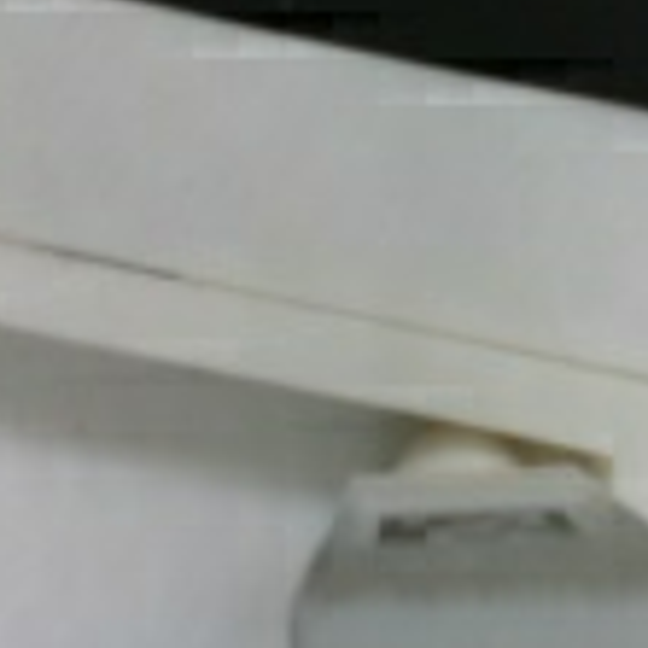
Judging from the image, how far is pixel [347, 370] from pixel [236, 493] (cm)?
~3.7cm

What depth would a depth sensor at the camera report for pixel [172, 621] (cm)?
~16.0cm

What is the depth value of pixel [143, 469] (cm)?
~15.9cm

